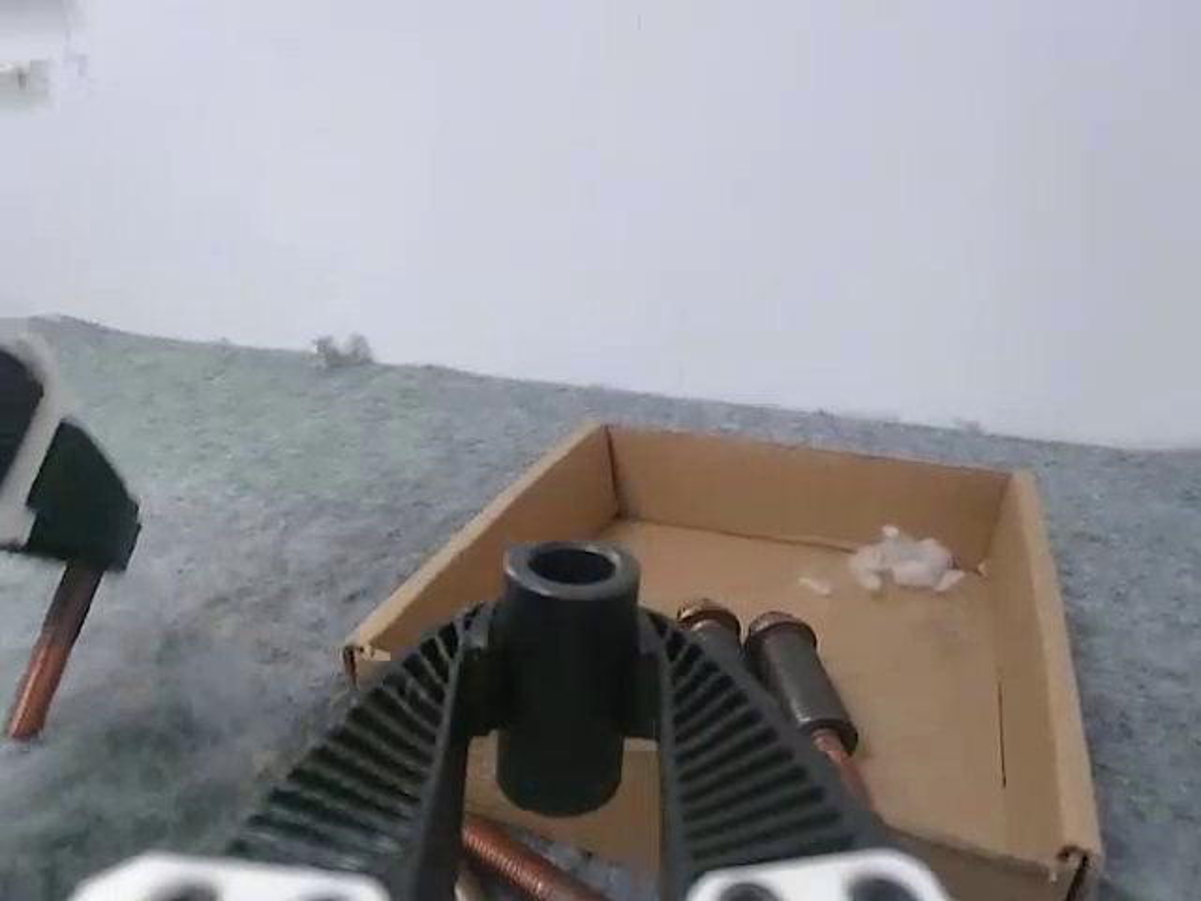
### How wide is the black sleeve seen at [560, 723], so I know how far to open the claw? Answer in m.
0.018 metres

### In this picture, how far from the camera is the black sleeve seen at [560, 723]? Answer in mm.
111 millimetres

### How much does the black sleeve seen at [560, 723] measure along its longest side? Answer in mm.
37 millimetres

